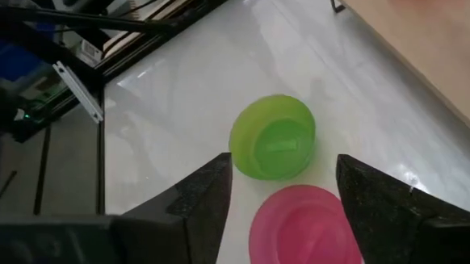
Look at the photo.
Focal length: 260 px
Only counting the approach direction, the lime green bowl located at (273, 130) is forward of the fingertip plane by 263 millimetres.
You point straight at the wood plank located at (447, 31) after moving 208 millimetres to the right and 46 millimetres up.
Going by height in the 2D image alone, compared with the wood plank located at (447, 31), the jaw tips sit lower.
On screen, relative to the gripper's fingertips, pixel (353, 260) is lower.
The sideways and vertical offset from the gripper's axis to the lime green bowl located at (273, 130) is 9 millimetres to the right and 95 millimetres down.
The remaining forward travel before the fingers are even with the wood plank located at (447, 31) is 225 millimetres.
